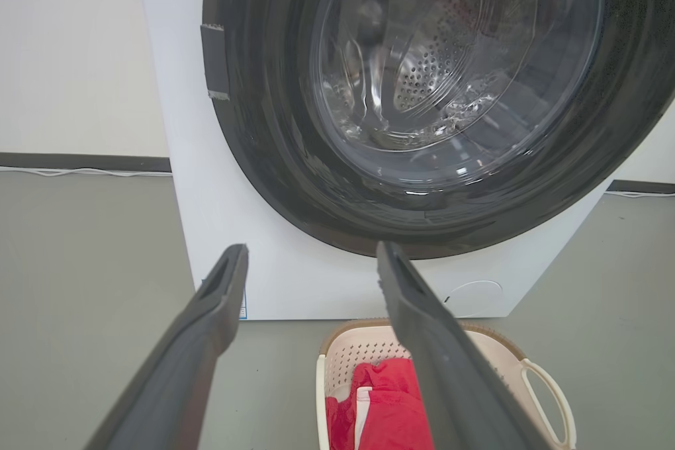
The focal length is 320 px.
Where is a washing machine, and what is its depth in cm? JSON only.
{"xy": [419, 112], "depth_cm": 39.9}
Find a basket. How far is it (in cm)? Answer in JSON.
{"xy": [363, 342], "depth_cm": 47.9}
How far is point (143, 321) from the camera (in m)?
0.593
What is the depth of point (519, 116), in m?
0.390
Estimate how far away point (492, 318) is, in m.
0.650
